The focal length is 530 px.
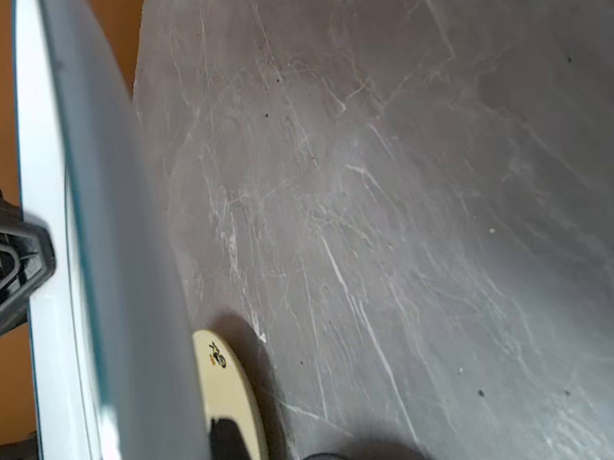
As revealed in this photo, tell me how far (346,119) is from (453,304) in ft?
0.325

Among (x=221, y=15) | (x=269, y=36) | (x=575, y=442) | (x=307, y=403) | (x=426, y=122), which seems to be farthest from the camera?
(x=221, y=15)

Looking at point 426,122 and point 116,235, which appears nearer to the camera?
point 116,235

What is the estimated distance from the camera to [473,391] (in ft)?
0.747

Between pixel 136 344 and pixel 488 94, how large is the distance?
0.603 ft

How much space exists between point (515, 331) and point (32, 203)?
0.177 meters

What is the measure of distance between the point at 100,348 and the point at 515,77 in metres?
0.184

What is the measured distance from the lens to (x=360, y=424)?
11.10 inches

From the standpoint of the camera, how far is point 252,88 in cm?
36.8

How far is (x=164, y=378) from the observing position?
65mm

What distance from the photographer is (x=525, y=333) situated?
209 millimetres

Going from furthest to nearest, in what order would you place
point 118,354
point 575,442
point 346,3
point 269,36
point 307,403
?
point 269,36, point 307,403, point 346,3, point 575,442, point 118,354

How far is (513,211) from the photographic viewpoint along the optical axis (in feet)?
0.689

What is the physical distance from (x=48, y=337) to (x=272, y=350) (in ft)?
0.566

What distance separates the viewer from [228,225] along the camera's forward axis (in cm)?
40.4

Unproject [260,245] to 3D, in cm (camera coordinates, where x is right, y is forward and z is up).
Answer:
(-3.3, 36.0, -0.9)

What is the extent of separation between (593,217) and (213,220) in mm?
285

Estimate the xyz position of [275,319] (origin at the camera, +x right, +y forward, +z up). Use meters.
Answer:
(-0.023, 0.347, -0.051)

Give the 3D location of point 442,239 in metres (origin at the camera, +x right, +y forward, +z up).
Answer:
(0.051, 0.236, -0.002)

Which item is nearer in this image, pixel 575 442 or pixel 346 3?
pixel 575 442

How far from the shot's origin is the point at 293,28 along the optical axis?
1.058ft

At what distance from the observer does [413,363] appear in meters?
0.252

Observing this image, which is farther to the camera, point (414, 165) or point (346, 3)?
point (346, 3)
